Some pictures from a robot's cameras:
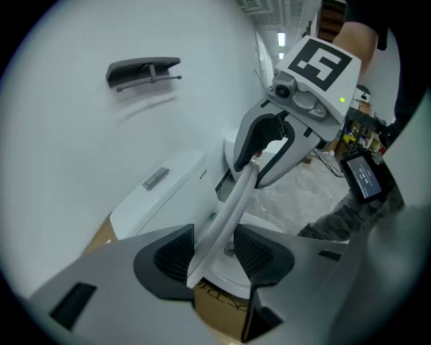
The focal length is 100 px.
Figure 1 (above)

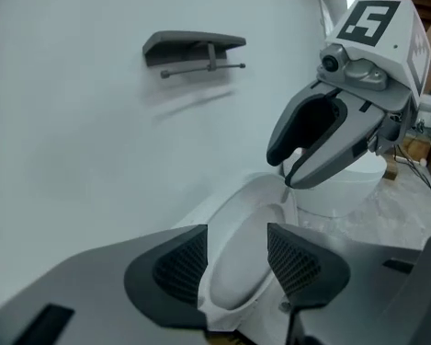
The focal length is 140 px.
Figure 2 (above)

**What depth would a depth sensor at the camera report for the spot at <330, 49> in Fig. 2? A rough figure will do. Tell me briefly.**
Approximately 70 millimeters.

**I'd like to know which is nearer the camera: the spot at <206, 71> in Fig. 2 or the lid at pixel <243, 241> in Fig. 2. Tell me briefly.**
The closer one is the lid at pixel <243, 241> in Fig. 2.

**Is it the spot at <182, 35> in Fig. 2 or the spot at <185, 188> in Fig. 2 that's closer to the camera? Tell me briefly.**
The spot at <182, 35> in Fig. 2 is nearer the lens.

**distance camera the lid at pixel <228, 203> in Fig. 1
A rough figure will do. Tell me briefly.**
100 millimeters or so.

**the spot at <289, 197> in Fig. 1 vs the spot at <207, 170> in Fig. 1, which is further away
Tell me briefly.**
The spot at <289, 197> in Fig. 1 lies farther out.

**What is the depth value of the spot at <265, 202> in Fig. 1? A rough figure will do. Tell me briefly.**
925 millimeters, roughly.

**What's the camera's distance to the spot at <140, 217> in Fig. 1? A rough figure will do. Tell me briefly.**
203 millimeters or so.

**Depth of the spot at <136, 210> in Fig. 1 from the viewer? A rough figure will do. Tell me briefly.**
That's 215 millimeters.

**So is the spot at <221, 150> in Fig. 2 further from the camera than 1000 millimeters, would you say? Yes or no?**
no

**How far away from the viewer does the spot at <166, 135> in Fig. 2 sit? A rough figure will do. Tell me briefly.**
That's 369 millimeters.

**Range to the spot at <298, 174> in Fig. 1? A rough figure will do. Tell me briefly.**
1066 millimeters.

